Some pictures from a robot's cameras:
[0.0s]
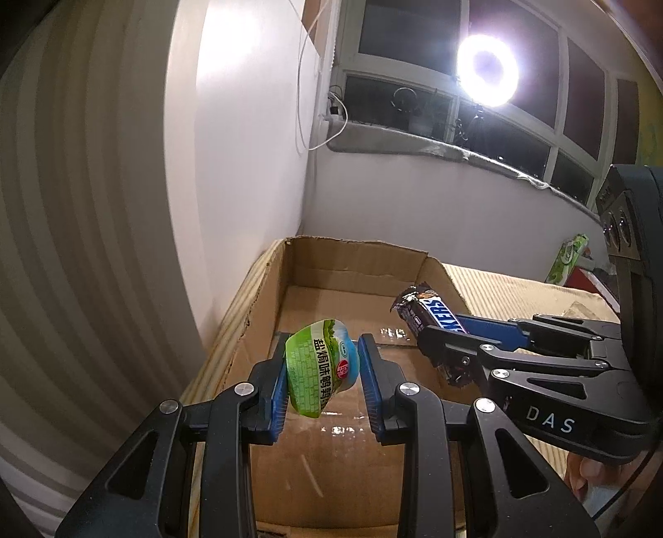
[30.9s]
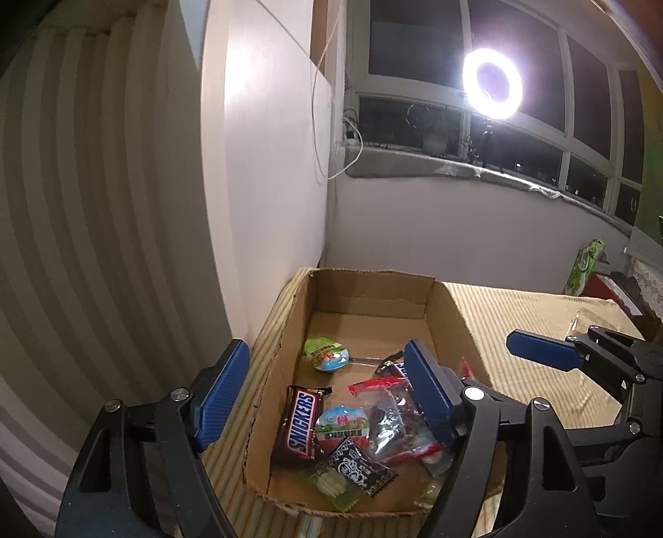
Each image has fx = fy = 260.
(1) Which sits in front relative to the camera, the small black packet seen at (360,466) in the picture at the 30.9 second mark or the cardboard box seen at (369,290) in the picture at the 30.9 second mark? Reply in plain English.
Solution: Looks like the small black packet.
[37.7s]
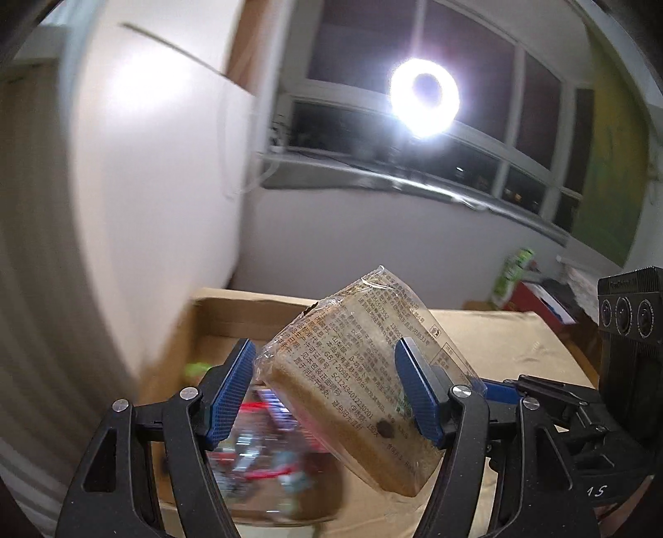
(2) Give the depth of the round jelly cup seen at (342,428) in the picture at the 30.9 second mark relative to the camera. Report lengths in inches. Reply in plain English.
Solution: Estimated at 6.5 inches.
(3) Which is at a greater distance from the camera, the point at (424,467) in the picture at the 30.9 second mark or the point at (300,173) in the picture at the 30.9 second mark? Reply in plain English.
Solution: The point at (300,173) in the picture at the 30.9 second mark, I'd say.
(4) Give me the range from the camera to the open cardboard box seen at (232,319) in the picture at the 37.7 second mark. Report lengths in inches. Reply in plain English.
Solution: Close to 12.4 inches.
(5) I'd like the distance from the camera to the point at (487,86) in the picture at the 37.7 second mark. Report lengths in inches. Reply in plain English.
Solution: About 44.1 inches from the camera.
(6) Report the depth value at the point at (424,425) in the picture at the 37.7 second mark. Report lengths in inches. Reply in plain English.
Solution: 2.8 inches or so.
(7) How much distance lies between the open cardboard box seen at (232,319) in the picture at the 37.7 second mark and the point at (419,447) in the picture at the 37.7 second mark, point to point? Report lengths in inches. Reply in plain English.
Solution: About 11.0 inches.
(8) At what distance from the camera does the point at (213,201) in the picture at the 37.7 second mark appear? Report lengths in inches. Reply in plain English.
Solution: The camera is 18.3 inches from the point at (213,201) in the picture at the 37.7 second mark.
